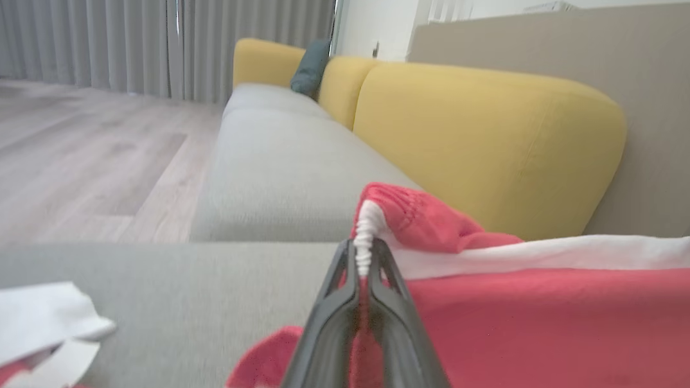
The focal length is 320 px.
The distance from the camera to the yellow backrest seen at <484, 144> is 72.5 cm.
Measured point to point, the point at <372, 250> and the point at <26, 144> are 215.8 cm apart.
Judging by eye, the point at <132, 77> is 319.8 cm from the camera.
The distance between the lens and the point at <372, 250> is 9.6 cm.
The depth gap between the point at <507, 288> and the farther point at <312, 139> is 92.0 cm.
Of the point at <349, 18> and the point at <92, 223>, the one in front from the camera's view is the point at <92, 223>.
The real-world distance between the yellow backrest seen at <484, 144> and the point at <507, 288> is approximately 67.3 cm.
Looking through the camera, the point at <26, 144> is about 156.0 cm away.
